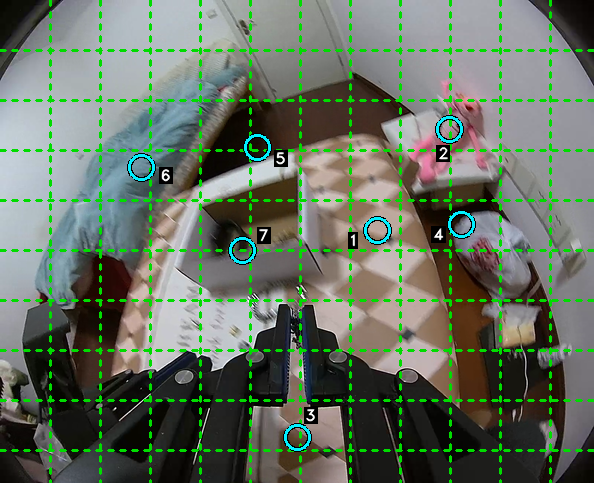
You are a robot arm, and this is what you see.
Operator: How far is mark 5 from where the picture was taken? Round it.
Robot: 152 cm.
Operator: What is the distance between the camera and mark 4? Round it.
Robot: 60 cm.
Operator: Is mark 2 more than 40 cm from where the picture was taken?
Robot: Yep.
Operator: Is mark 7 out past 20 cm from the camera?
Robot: Yep.
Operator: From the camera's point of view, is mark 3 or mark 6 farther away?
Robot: Mark 6.
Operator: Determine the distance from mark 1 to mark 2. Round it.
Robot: 65 cm.
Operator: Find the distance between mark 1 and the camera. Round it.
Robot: 28 cm.
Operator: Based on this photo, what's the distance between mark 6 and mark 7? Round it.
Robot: 53 cm.
